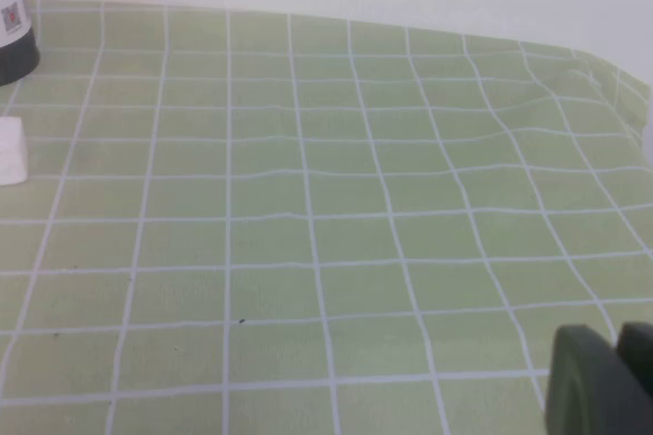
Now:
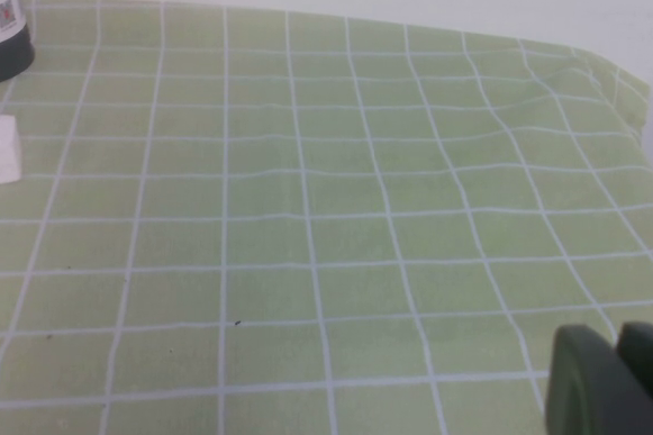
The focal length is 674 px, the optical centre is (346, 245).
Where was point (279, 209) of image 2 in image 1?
[282, 209]
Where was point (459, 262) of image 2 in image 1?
[460, 261]
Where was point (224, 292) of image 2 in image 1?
[228, 291]
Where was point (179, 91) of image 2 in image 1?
[182, 93]
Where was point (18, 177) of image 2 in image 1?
[24, 178]
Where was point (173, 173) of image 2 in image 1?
[177, 174]
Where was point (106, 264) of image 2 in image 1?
[111, 264]
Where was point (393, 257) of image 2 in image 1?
[395, 256]
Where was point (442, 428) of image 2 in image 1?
[443, 425]
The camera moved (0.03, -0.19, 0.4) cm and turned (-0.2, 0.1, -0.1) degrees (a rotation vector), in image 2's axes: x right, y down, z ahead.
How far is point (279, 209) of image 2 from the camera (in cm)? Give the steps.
Same point in image 1: (282, 209)
Lens distortion: small
Corrected for the turn = (282, 209) rotated by (0.2, -0.1, 0.1) degrees = (281, 207)
Parallax in x = 281 - 279 = 2 px, too small to triangulate
Depth ≈ 40.3 cm
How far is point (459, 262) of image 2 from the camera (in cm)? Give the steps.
Same point in image 1: (460, 261)
Lens distortion: small
Corrected for the turn = (460, 261) rotated by (0.2, -0.1, 0.1) degrees = (459, 259)
Parallax in y = 259 - 262 = -3 px, too small to triangulate
Depth ≈ 38.6 cm
